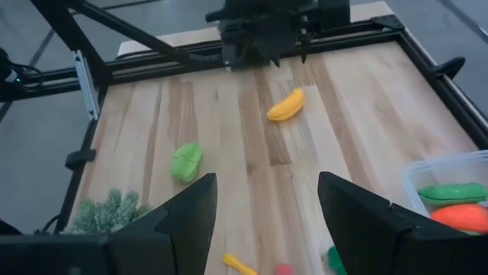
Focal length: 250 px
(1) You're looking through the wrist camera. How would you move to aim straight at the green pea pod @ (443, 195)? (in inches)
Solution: right 11.0, then down 5.8
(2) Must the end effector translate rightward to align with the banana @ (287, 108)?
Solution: yes
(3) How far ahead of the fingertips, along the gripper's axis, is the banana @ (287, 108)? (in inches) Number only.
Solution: 15.1
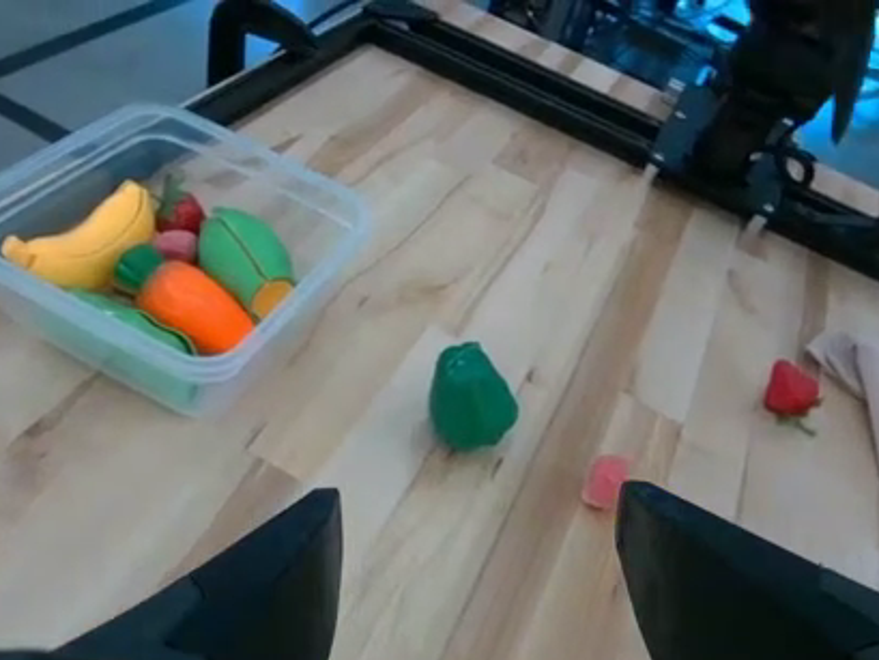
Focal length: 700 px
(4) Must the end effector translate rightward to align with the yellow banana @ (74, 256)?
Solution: no
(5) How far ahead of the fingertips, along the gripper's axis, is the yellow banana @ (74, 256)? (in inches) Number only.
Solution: 11.1
